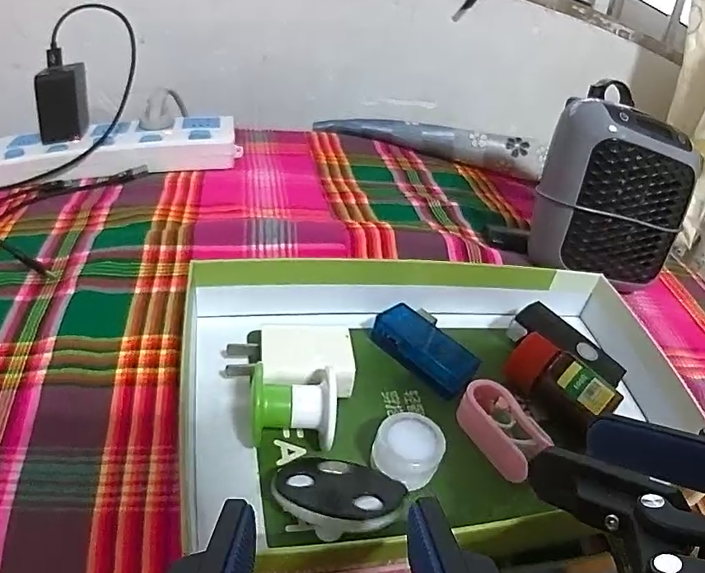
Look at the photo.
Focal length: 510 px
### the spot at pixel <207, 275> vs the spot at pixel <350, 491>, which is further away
spot at pixel <207, 275>

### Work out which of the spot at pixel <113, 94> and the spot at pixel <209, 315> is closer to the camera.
spot at pixel <209, 315>

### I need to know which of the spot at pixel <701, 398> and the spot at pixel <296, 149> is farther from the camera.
spot at pixel <296, 149>

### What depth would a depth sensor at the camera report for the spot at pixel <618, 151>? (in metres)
0.279

